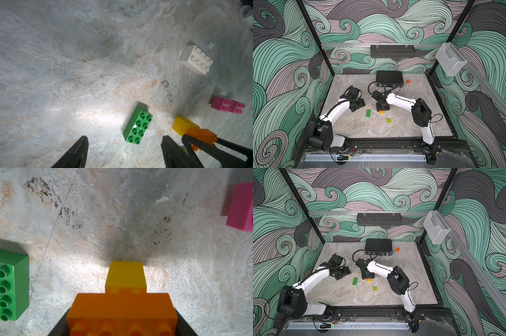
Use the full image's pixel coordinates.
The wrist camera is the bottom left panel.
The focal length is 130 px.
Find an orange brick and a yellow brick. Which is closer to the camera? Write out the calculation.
Orange brick: pixel (123, 307), depth ≈ 7.7 cm
Yellow brick: pixel (126, 275), depth ≈ 10.9 cm
Comparison: 7.7 < 10.9
Closer: orange brick
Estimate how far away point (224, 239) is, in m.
0.126
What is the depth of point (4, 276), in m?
0.114
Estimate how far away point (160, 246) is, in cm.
12.8
